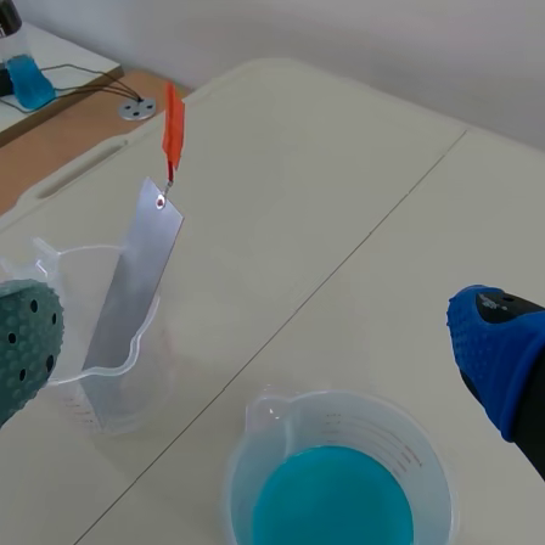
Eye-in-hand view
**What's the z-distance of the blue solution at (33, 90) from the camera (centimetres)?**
88.3 centimetres

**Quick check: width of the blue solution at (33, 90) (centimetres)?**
6.0 centimetres

